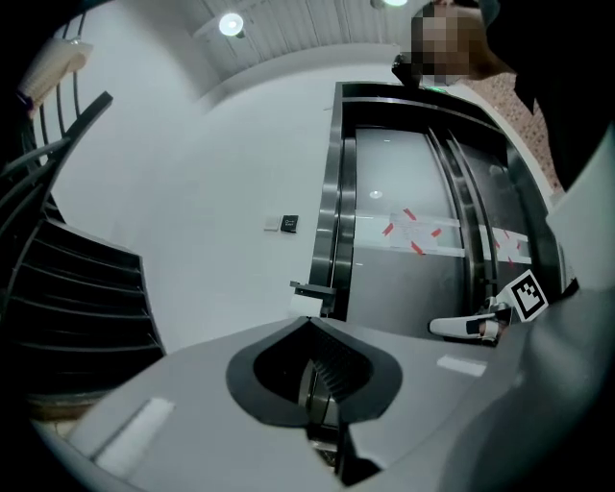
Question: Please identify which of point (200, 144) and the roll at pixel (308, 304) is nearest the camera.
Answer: roll at pixel (308, 304)

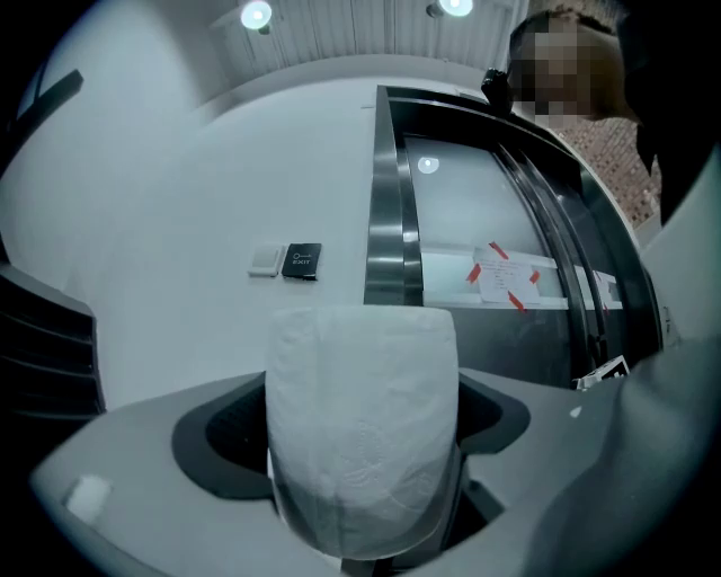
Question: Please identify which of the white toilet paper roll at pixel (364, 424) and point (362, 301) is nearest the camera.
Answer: white toilet paper roll at pixel (364, 424)

